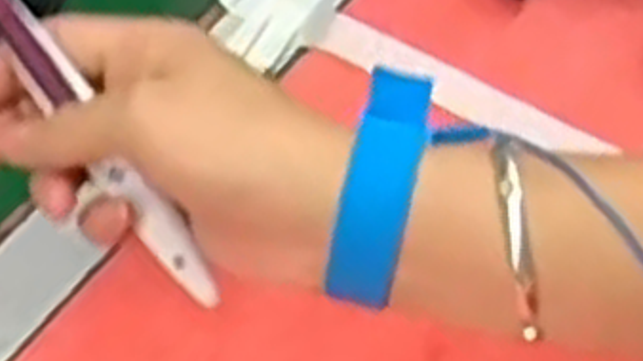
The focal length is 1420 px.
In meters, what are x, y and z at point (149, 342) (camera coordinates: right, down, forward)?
(-0.059, 0.055, 0.484)

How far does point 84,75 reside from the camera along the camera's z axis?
44.3 centimetres

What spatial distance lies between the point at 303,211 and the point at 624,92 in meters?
0.201

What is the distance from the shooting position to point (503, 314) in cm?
41.3

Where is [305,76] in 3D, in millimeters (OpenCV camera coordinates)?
(-6, -41, 566)

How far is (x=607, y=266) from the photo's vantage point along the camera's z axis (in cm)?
40.2

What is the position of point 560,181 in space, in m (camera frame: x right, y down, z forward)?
(0.068, 0.000, 0.403)

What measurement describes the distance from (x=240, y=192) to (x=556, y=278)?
9.4cm

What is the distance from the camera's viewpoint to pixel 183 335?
48.5 cm

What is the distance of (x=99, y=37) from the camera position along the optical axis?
445mm

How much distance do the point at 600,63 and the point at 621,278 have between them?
0.587 ft

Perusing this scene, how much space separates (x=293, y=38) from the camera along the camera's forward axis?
0.569m

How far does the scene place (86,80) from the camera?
1.454 ft

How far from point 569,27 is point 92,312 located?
0.225 meters

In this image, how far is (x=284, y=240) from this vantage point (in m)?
0.405

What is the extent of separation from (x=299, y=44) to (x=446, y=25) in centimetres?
6.3

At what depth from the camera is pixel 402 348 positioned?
48.0 cm
